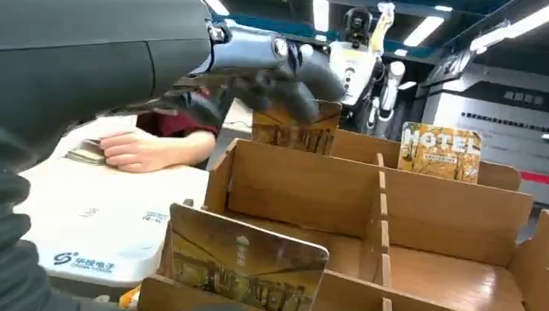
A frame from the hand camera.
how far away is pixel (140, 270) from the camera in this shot Estimated at 20.1 cm.
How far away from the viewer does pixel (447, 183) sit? About 19.7 cm from the camera.
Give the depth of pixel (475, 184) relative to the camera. The camera is 20.5 cm from pixel (475, 184).
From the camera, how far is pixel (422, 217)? Estimated at 20.3 cm.
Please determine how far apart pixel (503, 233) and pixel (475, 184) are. Looks like 3.0 cm.
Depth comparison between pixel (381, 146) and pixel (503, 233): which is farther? Pixel (381, 146) lies farther out.
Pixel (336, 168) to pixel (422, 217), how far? I'd say 5.8 cm.
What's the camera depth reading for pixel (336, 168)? It's roughly 20.4 cm from the lens.
